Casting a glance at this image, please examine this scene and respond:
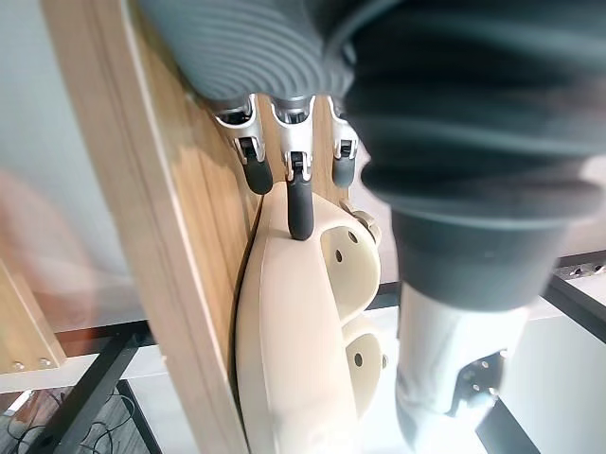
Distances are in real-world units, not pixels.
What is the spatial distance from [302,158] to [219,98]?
4.0cm

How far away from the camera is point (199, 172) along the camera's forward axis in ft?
0.256

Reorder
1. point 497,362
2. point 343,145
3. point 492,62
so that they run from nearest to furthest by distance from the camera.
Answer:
point 492,62
point 497,362
point 343,145

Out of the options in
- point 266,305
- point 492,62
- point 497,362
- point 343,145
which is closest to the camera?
point 492,62

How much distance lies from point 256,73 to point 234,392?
0.086m

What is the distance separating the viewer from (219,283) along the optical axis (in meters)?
0.082

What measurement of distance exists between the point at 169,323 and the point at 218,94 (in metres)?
0.062

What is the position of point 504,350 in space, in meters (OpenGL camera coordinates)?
(0.044, -0.027, -0.066)

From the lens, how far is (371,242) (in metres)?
0.179

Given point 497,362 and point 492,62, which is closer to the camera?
point 492,62

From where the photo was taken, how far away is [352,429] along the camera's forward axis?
8.5 cm

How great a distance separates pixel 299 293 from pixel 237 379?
0.102 feet

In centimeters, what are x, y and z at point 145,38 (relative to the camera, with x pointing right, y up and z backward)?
(-3.2, 3.8, -5.6)

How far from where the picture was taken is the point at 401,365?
0.072 m

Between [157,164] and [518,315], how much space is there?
0.275 ft

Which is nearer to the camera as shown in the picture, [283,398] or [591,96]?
[591,96]

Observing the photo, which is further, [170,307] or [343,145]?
[343,145]

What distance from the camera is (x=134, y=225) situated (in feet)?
0.208

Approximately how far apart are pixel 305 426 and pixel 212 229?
60mm

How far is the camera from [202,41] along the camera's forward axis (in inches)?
2.34

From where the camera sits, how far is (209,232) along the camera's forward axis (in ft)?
0.262

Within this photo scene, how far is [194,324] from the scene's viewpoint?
0.073m

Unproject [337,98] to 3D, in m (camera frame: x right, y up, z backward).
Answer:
(0.006, 0.031, -0.065)
